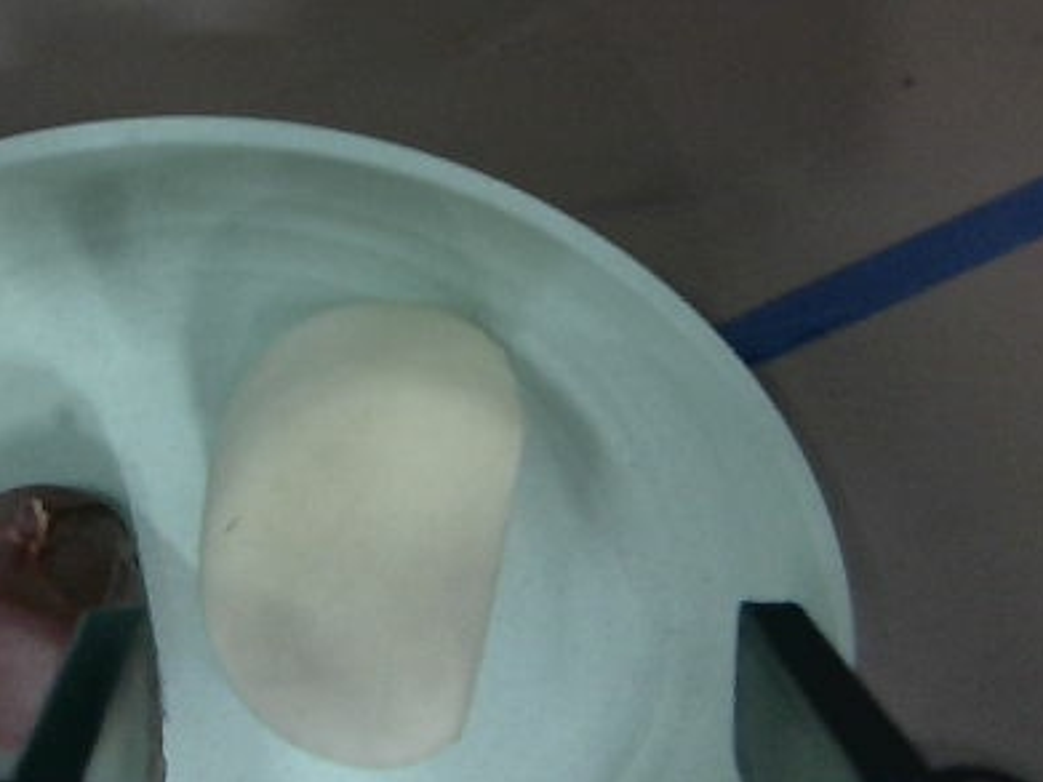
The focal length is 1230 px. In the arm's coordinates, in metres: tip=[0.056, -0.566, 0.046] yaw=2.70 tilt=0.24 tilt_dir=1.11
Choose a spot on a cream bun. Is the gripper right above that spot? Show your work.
Cream bun: pixel (361, 561)
Spot straight below the gripper: (432, 621)
Gap right in the picture ≈ -0.010 m
Gap up in the picture ≈ 0.009 m
Picture right, in the arm's axes = (cos(yaw), sin(yaw)) = (cos(2.70), sin(2.70)) = (-0.904, 0.427)
Picture up, in the arm's axes = (-sin(yaw), cos(yaw)) = (-0.427, -0.904)
Move = gap right · picture right + gap up · picture up = -0.010 · (-0.904, 0.427) + 0.009 · (-0.427, -0.904) = (0.005, -0.012) m
Goal = tip + move = (0.056, -0.566) + (0.005, -0.012) = (0.061, -0.578) m
Length of the move = √(0.005² + (-0.012)²) = 0.013 m
Lined up (within 0.02 m)? 0.013 < 0.02, so yes
